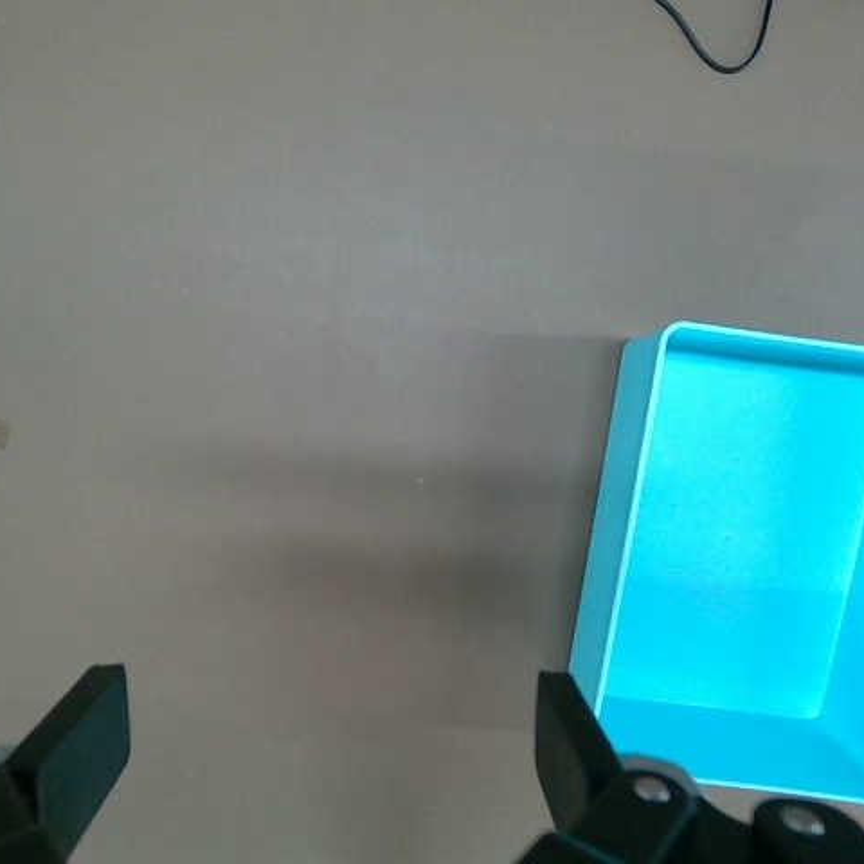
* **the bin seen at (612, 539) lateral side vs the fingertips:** right
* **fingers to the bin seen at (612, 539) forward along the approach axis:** 34.1 centimetres
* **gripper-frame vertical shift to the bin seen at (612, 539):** 5.7 centimetres down
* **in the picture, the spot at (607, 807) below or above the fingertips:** below
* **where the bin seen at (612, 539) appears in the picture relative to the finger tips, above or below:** above
